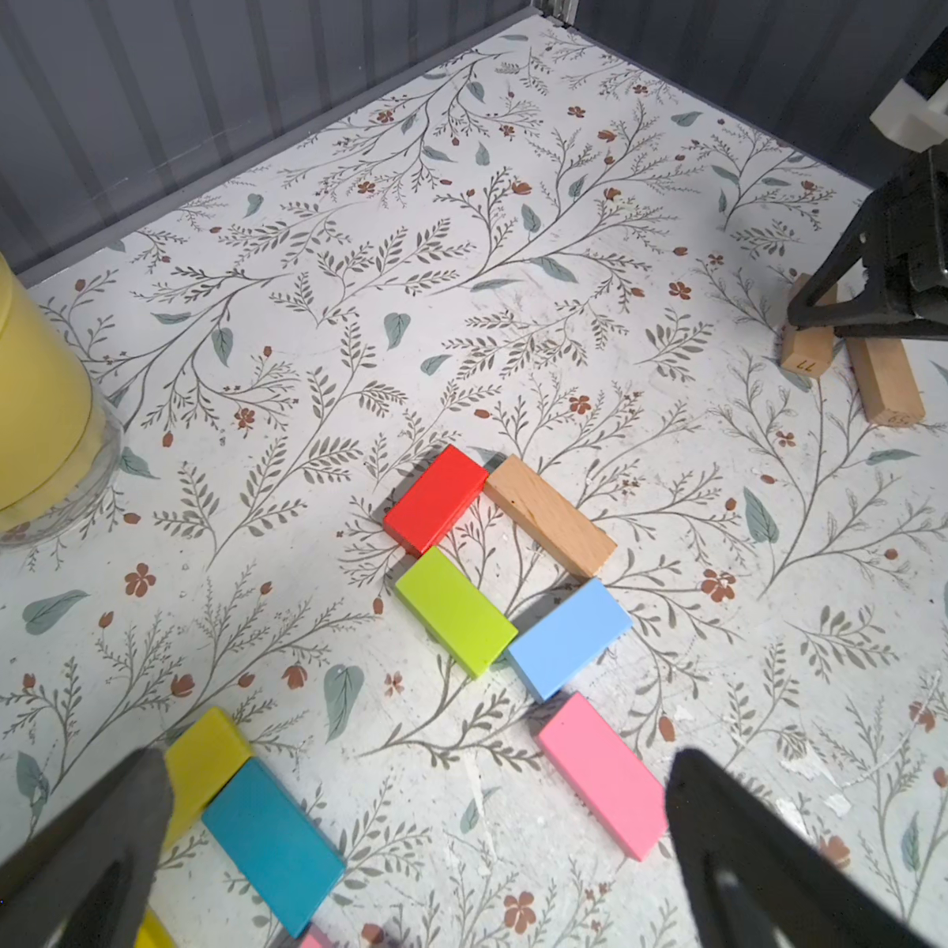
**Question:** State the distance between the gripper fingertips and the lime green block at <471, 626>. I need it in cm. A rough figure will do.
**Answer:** approx. 17 cm

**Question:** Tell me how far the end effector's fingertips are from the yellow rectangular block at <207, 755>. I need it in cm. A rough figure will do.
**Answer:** approx. 19 cm

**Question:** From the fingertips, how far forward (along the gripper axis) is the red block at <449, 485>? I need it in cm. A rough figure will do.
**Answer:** approx. 20 cm

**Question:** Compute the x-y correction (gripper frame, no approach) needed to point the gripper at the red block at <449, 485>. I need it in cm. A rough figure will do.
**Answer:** right: 2 cm, then down: 5 cm

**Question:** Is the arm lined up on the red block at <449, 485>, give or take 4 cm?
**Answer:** no

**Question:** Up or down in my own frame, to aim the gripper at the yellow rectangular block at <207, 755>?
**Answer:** down

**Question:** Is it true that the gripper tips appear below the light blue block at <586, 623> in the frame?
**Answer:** yes

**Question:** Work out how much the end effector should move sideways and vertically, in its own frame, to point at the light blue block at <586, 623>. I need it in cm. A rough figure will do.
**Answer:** right: 9 cm, then down: 10 cm

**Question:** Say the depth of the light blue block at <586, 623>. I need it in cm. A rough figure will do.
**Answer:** approx. 27 cm

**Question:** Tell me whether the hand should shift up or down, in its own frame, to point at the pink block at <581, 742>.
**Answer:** down

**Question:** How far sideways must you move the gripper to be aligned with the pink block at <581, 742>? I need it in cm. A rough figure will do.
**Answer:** right: 8 cm

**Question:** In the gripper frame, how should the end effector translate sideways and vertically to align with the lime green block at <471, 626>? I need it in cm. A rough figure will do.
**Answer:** right: 3 cm, then down: 10 cm

